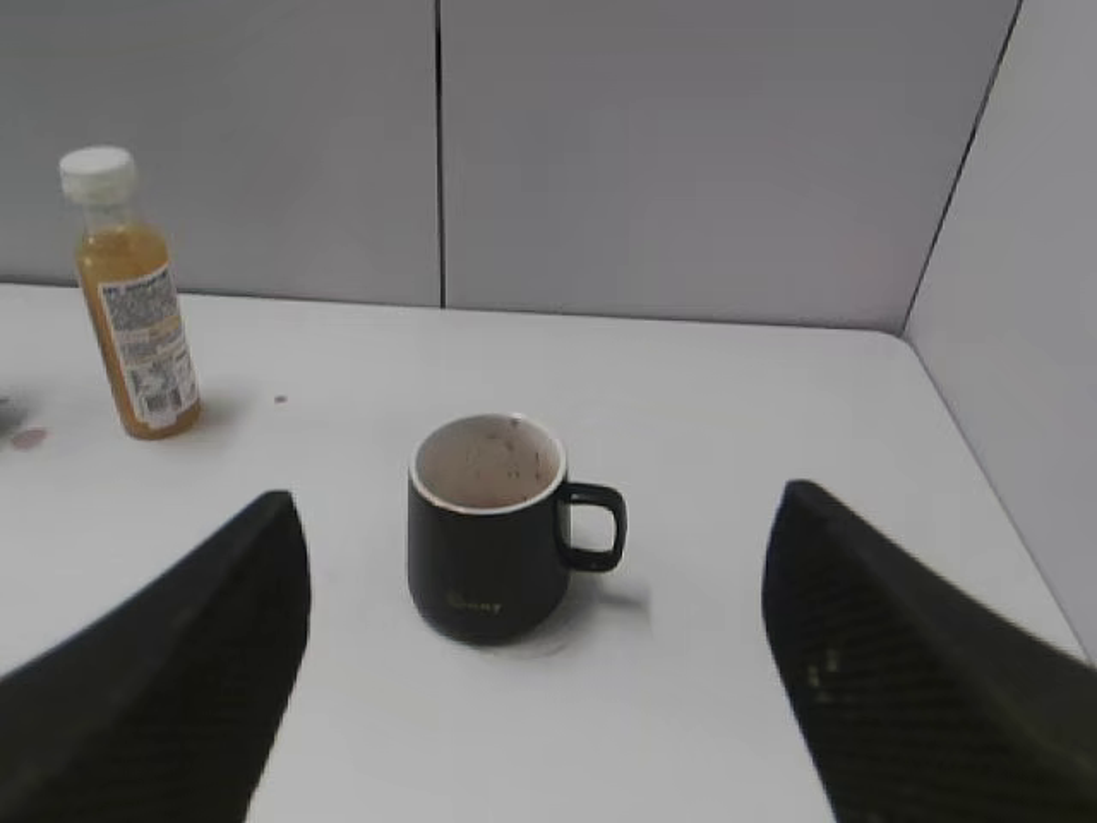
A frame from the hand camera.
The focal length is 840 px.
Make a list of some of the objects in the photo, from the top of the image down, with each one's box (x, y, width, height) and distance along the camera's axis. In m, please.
orange sauce bottle: [60, 147, 141, 292], 0.500 m
black mug: [408, 415, 218, 228], 0.403 m

